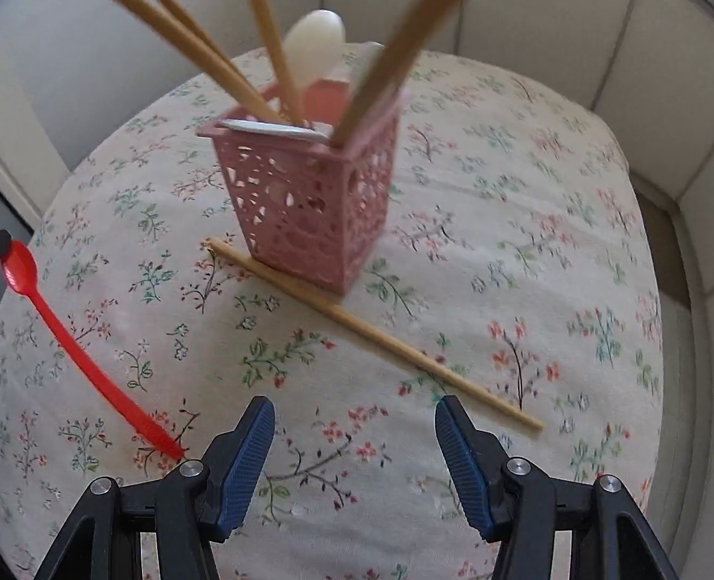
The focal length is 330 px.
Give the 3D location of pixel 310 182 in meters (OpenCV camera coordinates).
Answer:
(-0.019, -0.045, 0.131)

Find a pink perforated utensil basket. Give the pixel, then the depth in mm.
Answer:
(313, 192), 136 mm

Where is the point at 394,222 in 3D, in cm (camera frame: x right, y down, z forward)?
(2.7, -4.8, 23.3)

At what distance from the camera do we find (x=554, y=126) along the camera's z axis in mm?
316

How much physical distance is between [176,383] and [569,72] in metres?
1.01

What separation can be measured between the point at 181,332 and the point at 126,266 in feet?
0.29

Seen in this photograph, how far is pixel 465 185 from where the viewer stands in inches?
10.05

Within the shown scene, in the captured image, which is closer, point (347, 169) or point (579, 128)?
point (347, 169)

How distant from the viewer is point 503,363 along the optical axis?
17.6 cm

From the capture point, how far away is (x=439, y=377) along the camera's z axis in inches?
6.84

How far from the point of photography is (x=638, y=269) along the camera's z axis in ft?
0.70

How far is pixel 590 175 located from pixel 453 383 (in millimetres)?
284

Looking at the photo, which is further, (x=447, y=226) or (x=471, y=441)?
(x=447, y=226)

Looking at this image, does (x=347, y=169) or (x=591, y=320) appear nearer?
(x=347, y=169)

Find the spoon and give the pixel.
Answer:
(77, 353)

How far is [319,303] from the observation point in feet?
0.63

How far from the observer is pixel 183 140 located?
0.30 m

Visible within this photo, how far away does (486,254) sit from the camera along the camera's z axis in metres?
0.21

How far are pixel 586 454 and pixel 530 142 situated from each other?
0.30 m
